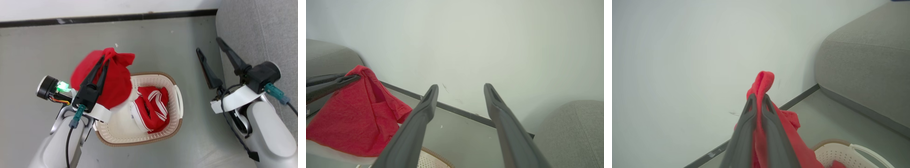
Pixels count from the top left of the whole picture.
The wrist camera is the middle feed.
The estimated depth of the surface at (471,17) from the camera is 36.2 centimeters.
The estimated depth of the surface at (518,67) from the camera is 37.2 centimeters.
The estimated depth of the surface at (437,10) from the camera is 38.6 centimeters.
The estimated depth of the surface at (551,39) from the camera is 29.7 centimeters.
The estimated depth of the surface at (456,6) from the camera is 35.9 centimeters.
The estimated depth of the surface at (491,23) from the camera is 34.5 centimeters.
